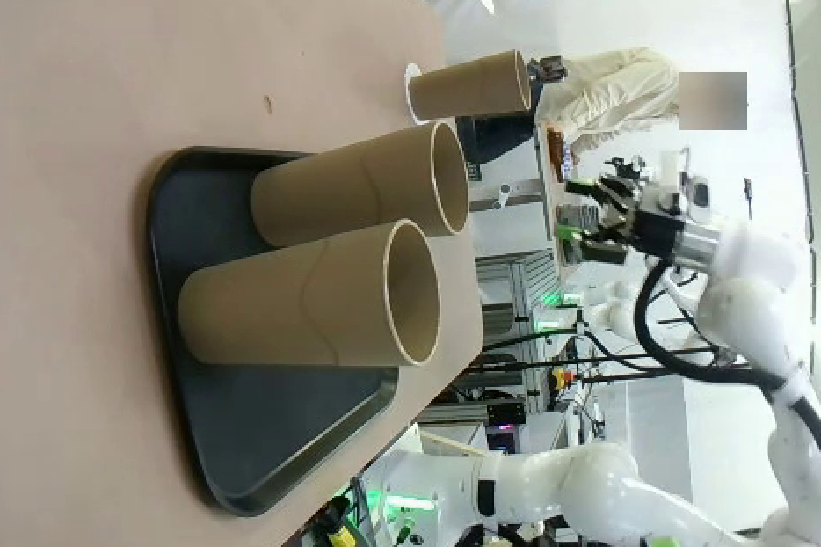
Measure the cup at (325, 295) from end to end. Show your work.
Actual span ≈ 17.3 cm
Endpoints: (177, 302), (439, 291)
Span in pixels = sqrt((439 - 177)^2 + (302 - 291)^2) = 262 px
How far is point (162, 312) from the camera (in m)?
0.36
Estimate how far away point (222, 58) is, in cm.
44.2
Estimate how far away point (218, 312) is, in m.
0.37
